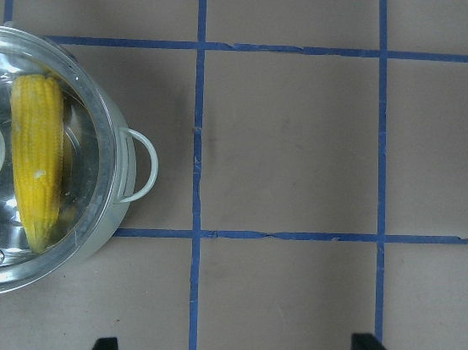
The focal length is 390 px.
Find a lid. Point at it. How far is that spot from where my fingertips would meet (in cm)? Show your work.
Where the fingertips would meet: pixel (233, 347), depth ~ 16.0 cm
Lid: pixel (24, 131), depth ~ 39.3 cm
Forward = object depth - fingertip depth = 39.3 - 16.0 = 23.3 cm
Right of the fingertips ~ -19.4 cm
Down from the fingertips ~ -12.9 cm
Distance = sqrt(forward**2 + right**2 + down**2) = sqrt(23.3**2 + (-19.4)**2 + (-12.9)**2) = 32.9 cm
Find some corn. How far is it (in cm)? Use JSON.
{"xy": [36, 95], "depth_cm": 39.2}
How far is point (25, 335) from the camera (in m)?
0.484
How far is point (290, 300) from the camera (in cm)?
49.8
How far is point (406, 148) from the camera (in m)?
0.507
